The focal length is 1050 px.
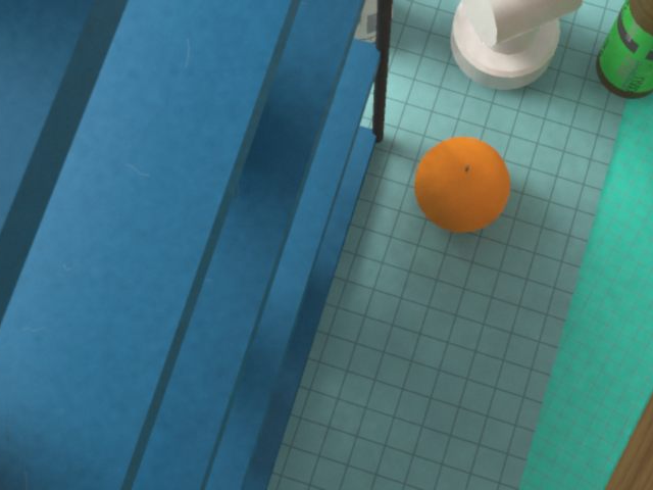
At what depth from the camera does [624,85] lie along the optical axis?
91.5 cm

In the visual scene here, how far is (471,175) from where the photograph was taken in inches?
33.29

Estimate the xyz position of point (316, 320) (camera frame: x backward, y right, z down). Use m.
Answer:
(-0.877, -0.008, 0.063)

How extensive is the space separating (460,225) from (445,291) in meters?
0.07

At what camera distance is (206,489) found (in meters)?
0.68

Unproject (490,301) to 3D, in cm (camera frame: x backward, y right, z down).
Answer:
(-89.4, 14.0, 4.9)

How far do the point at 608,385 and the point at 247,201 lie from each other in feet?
1.48

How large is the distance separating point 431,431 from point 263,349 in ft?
0.74

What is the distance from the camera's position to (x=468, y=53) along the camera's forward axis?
916 mm

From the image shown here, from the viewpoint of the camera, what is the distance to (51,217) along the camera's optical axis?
374mm

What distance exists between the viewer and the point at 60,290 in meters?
0.37

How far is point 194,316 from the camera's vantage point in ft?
1.76

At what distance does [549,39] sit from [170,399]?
54.4 cm

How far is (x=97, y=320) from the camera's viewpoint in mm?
364

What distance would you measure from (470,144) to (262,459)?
308mm

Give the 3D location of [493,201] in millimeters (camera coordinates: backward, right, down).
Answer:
(-853, 136, -35)

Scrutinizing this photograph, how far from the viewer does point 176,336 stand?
36.5 cm
